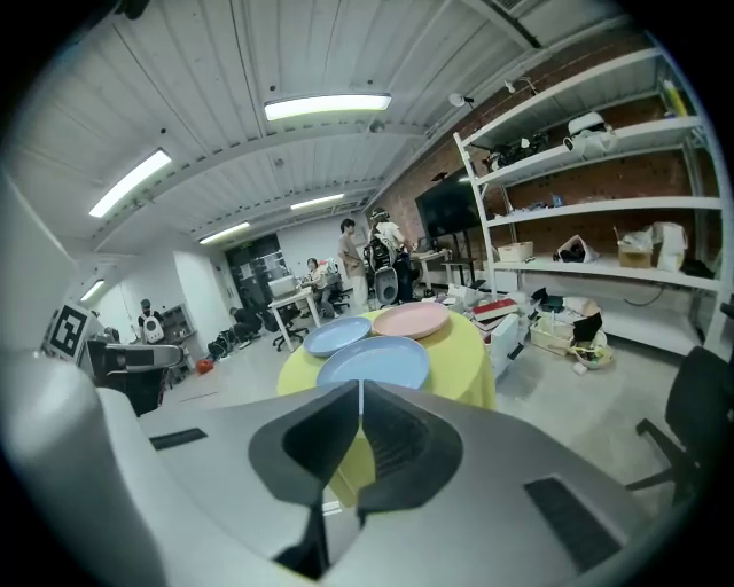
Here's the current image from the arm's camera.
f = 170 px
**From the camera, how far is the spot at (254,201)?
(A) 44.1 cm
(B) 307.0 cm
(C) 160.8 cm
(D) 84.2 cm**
B

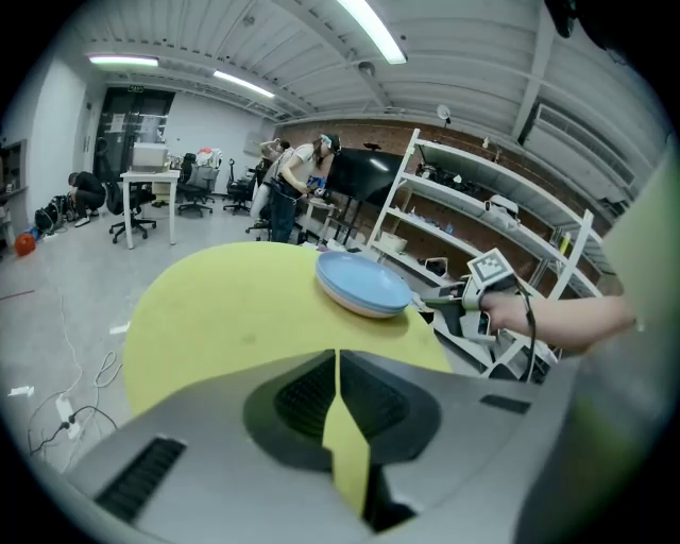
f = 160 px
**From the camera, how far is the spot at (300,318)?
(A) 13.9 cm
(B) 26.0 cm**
B

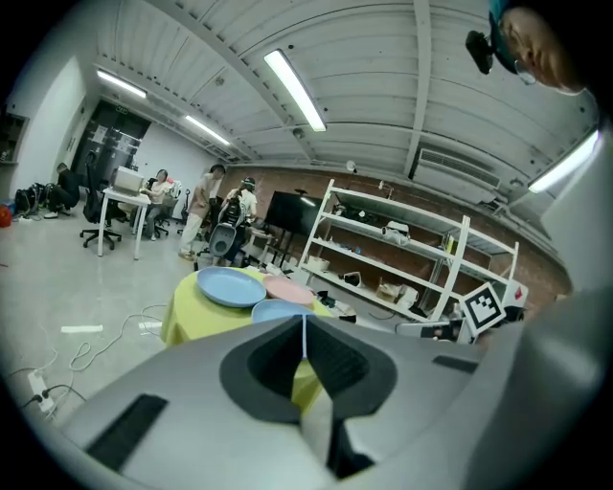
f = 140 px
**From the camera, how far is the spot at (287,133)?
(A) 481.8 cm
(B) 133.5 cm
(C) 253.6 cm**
C

